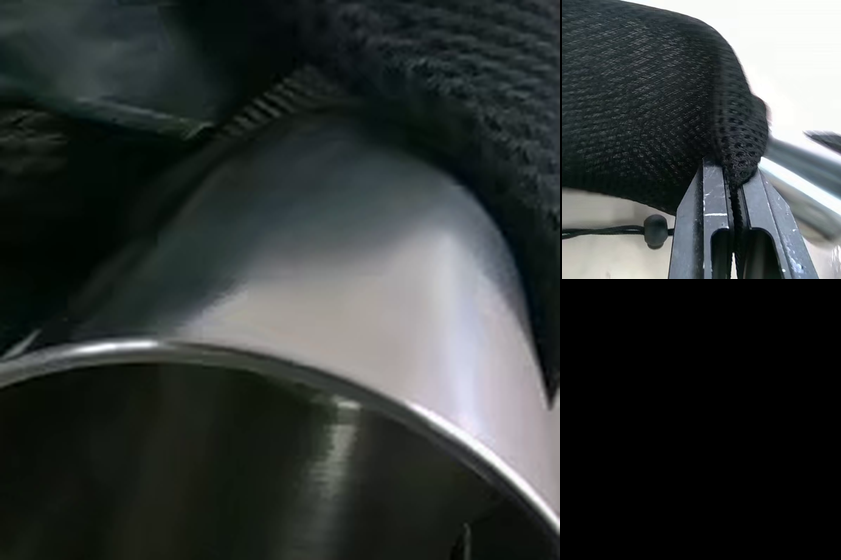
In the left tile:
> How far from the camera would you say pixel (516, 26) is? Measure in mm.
The camera is 126 mm from pixel (516, 26).
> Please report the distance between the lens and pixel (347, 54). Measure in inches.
Maybe 4.3 in.
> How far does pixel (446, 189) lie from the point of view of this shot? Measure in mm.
It's roughly 106 mm from the lens.
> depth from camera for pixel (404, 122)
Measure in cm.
Its depth is about 11.1 cm.
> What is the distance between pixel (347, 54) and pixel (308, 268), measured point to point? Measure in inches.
Around 1.4 in, point to point.
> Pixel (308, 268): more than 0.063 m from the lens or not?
Yep
